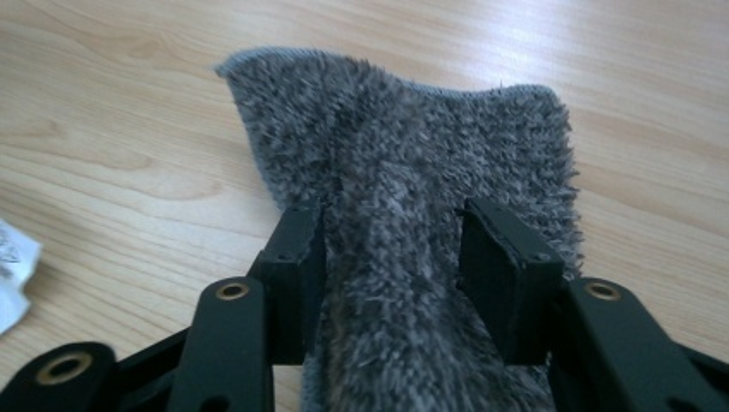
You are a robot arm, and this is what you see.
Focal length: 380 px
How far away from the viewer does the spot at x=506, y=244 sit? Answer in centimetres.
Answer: 7.3 centimetres
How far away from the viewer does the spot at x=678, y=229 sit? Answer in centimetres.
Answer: 14.7 centimetres
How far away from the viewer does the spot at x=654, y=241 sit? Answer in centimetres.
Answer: 14.4 centimetres
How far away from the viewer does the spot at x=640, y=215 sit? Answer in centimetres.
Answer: 15.0 centimetres
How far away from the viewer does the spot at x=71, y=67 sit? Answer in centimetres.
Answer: 18.5 centimetres
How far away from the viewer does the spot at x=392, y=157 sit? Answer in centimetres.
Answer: 9.3 centimetres
